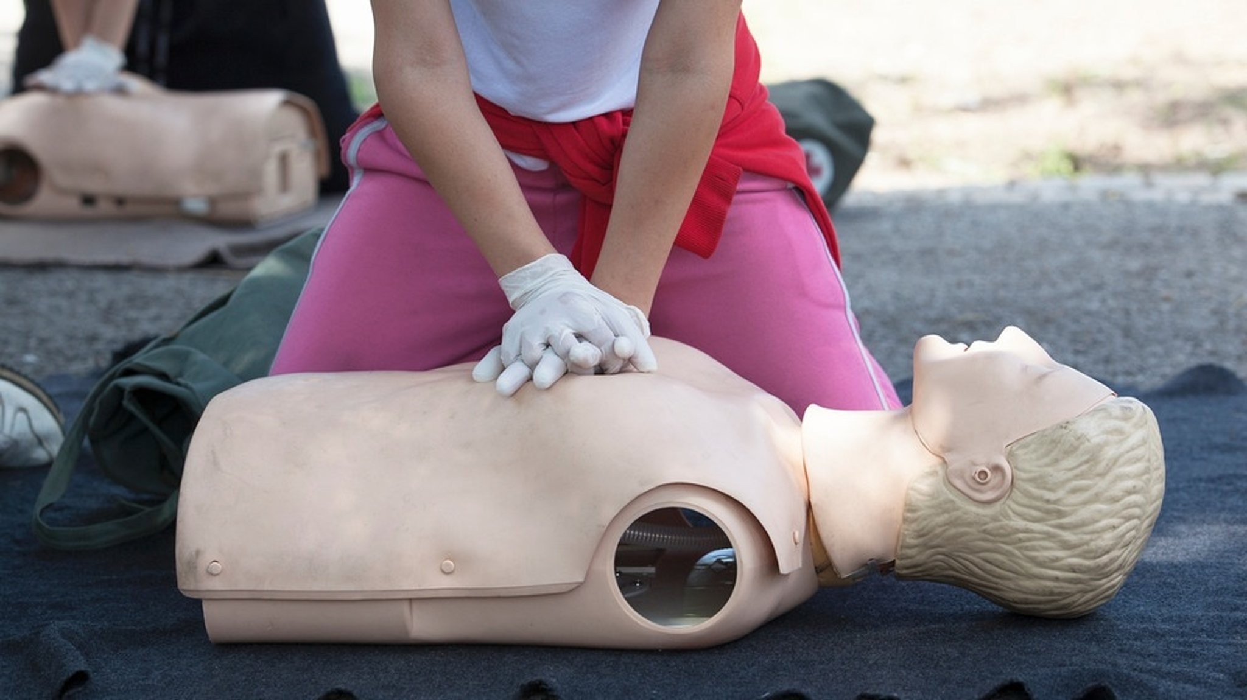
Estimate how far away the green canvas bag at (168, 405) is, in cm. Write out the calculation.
Opposite edges: (301, 235), (102, 548)
Physical size ~ 33.9 cm
Apparent size = sqrt((301 - 102)**2 + (548 - 235)**2) = 371 px
Focal length ~ 3180 px
Depth = focal length * physical size / apparent size = 3180 * 33.9 / 371 = 290.6 cm
